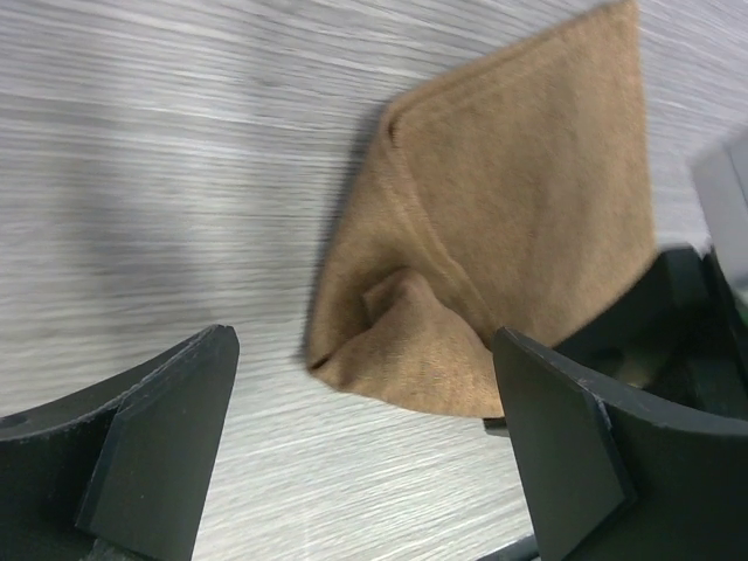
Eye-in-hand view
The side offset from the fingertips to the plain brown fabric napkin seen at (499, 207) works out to 6.6 centimeters to the right.
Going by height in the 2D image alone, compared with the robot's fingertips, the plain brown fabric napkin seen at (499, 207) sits higher.
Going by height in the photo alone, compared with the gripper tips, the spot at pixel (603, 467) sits lower.
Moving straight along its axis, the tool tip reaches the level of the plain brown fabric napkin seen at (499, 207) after 9.3 centimeters.
